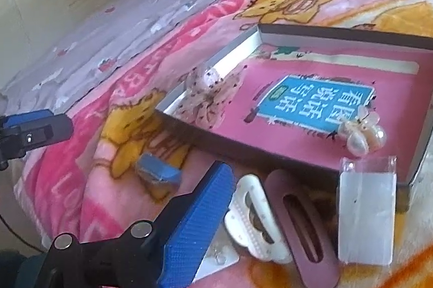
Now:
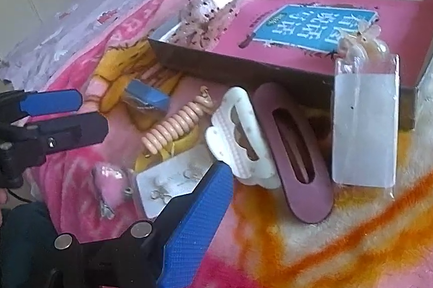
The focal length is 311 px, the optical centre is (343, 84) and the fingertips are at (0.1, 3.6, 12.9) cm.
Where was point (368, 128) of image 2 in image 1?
[369, 219]
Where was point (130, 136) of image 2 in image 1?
[145, 204]
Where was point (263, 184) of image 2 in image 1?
[277, 260]
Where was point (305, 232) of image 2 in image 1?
out of view
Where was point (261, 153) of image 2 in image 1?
[276, 238]
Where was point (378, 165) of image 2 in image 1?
[377, 249]
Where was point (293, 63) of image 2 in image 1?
[298, 150]
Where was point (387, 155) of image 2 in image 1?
[385, 241]
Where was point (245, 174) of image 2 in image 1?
[262, 255]
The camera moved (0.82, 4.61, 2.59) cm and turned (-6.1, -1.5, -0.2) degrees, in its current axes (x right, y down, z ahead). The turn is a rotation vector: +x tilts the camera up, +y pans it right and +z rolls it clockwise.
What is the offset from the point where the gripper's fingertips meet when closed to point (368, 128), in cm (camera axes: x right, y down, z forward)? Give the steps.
Same point in image 1: (369, 219)
Lens distortion: too large to triangulate
Estimated depth ≈ 18.5 cm
Right of the camera = (x - centre x) * depth / focal length = (368 - 343) * 18.5 / 311 = 1.5 cm
Down from the camera = (y - centre y) * depth / focal length = (128 - 84) * 18.5 / 311 = 2.6 cm
From the fingertips = (right, down, depth) - fingertips = (1.5, 2.6, 18.5) - (0.1, 3.6, 12.9) = (1.4, -1.0, 5.6) cm
Would the fingertips close on that exact spot? no
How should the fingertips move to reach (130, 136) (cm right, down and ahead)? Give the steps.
Same point in image 1: (145, 204)
Lens distortion: too large to triangulate
Estimated depth ≈ 24.8 cm
Right of the camera ≈ -20.8 cm
Down from the camera ≈ 5.1 cm
From the fingertips = (right, down, depth) - fingertips = (-20.8, 5.1, 24.8) - (0.1, 3.6, 12.9) = (-20.9, 1.5, 11.9) cm
Would the fingertips close on that exact spot? no
